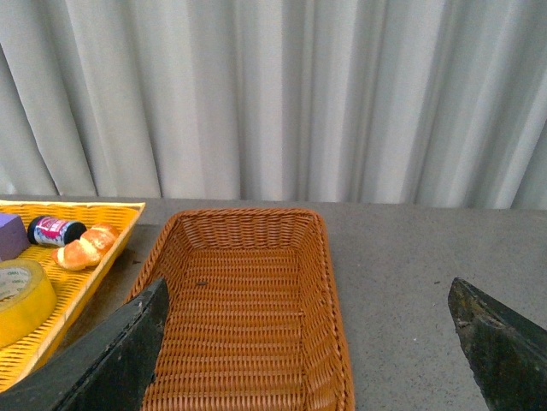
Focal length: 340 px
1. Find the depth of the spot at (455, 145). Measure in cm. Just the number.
65.7
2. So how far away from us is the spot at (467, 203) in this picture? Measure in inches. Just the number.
28.2
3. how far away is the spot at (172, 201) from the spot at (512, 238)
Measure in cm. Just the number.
66.6
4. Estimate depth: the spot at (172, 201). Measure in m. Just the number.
0.733
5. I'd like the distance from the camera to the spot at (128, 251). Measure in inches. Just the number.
22.7
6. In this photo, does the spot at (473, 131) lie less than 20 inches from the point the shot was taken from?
Nope.
